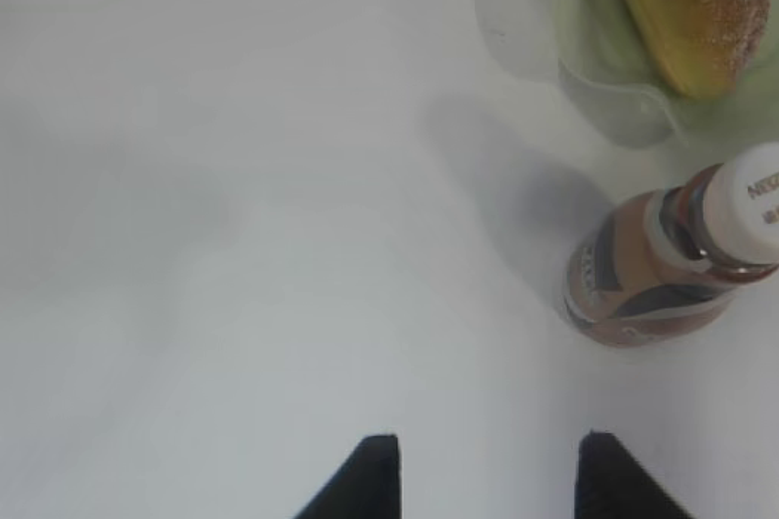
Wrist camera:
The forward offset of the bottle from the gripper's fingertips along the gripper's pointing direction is 5.0 in.
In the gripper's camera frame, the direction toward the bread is up.
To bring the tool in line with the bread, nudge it right.
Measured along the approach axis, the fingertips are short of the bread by 9.7 in.
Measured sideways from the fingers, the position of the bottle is 2.4 in right.
